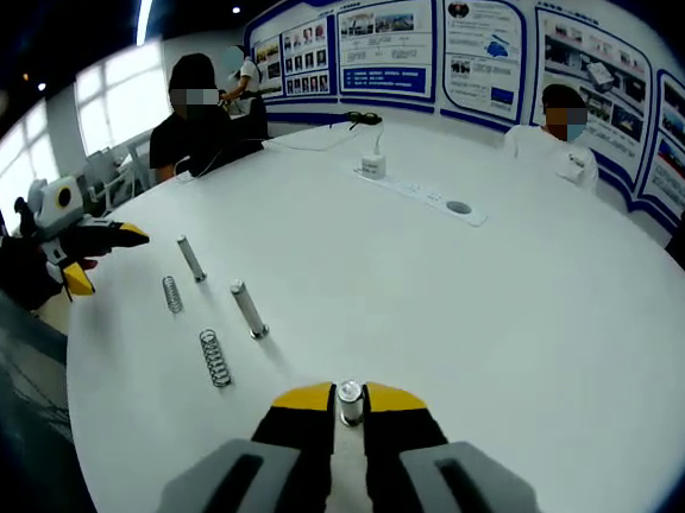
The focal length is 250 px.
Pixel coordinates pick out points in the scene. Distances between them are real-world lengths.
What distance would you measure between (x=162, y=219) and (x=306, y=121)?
130.02 inches

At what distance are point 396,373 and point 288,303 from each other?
0.377 ft

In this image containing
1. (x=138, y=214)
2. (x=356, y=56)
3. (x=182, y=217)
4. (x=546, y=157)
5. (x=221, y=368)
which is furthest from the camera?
(x=356, y=56)

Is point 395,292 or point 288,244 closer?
point 395,292

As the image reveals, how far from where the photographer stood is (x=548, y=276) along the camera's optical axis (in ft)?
0.756

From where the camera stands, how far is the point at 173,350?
18.1 cm

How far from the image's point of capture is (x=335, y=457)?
12.0 centimetres

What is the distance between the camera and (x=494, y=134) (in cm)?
153.4

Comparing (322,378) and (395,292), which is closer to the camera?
(322,378)

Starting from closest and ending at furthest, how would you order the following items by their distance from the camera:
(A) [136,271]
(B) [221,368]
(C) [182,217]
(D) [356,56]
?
1. (B) [221,368]
2. (A) [136,271]
3. (C) [182,217]
4. (D) [356,56]

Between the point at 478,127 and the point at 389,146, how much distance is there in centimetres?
156.0

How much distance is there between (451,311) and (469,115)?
2.052 m

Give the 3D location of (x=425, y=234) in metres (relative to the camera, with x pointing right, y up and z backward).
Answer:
(0.102, 0.028, -0.300)

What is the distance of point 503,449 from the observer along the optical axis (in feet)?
0.348

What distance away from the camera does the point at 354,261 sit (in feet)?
0.873

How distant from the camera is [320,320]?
209mm

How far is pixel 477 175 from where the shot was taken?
1.562 ft

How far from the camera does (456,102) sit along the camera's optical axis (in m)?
1.621

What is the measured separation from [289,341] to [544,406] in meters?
0.219

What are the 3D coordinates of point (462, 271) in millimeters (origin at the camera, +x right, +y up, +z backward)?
(127, -15, -246)

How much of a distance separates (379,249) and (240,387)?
200 mm

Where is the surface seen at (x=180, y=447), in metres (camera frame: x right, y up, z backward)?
(-0.122, -0.138, -0.114)

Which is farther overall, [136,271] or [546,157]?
[546,157]
